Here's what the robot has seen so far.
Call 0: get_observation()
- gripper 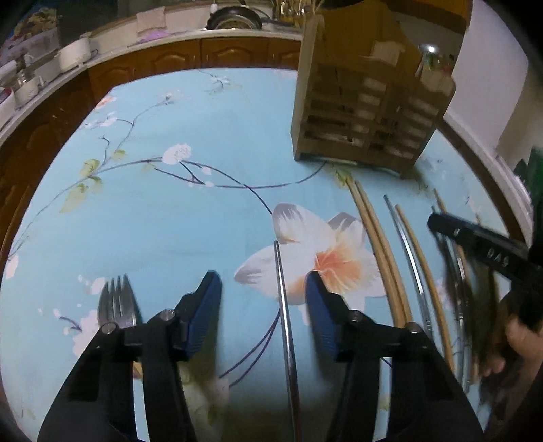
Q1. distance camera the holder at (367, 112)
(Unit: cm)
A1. The camera is 14.4 cm from the holder at (367, 112).

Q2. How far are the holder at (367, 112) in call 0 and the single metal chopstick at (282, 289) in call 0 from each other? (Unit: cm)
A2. Close to 15.7 cm.

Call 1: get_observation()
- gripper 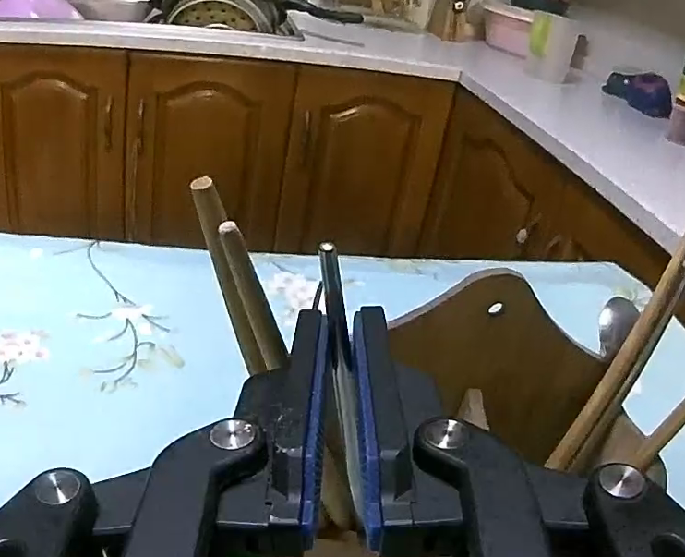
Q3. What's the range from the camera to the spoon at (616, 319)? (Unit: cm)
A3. Estimated at 23.3 cm.

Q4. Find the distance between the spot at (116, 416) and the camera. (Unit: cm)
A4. It's about 33.4 cm away.

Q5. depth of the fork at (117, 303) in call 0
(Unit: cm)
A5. Its depth is about 10.3 cm.

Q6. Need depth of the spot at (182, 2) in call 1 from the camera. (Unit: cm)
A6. 107.6 cm, roughly.

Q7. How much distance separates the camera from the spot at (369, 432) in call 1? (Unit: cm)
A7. About 8.4 cm.

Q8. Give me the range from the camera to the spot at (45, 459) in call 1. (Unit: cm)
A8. Around 29.1 cm.

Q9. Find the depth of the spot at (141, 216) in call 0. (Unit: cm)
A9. Looks like 14.3 cm.

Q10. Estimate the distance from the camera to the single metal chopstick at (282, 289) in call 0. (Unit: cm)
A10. It's roughly 12.3 cm from the lens.

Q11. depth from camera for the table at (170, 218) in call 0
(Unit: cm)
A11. It's 14.4 cm away.

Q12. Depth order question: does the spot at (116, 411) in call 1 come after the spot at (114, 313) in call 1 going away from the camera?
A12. no

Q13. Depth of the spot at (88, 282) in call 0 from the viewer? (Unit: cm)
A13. Roughly 10.8 cm.

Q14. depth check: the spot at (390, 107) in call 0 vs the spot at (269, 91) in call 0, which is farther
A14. the spot at (269, 91) in call 0

